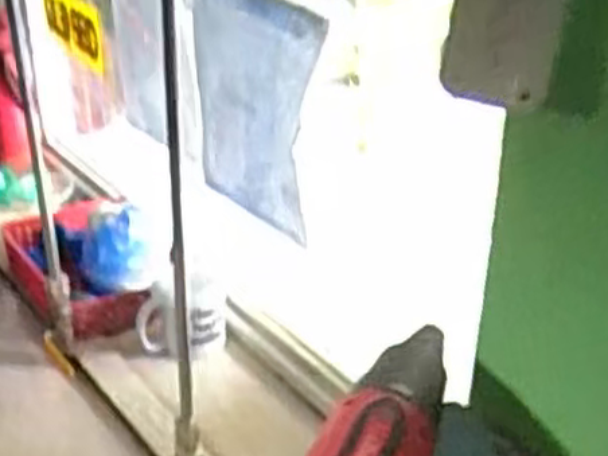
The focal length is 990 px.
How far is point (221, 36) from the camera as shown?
3.745 feet

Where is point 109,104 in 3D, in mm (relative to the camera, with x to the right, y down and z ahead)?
(-297, -188, 1509)

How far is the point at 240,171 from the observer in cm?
118.7

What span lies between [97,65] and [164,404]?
1.865 ft

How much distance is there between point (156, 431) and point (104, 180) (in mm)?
575

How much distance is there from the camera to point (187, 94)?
4.116 feet

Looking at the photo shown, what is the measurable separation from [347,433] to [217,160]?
69.6cm

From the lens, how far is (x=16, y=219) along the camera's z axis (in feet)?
4.569

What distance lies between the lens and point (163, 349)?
1266 mm

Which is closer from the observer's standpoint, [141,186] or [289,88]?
[289,88]

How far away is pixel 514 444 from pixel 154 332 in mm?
681

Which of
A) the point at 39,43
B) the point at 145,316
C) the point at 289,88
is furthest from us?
the point at 39,43

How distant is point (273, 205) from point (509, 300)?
522mm

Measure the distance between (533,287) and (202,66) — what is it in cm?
64.8

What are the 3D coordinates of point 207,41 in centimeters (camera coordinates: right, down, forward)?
(-11.4, -21.6, 116.9)

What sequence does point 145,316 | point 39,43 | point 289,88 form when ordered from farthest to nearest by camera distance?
point 39,43
point 145,316
point 289,88

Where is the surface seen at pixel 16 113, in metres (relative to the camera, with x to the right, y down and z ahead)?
(-0.453, -0.180, 1.548)

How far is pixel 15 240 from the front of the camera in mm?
1375

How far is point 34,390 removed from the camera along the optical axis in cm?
116.1

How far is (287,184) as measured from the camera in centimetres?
110.9

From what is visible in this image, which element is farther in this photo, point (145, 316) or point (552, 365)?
point (145, 316)

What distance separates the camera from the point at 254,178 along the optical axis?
1164mm
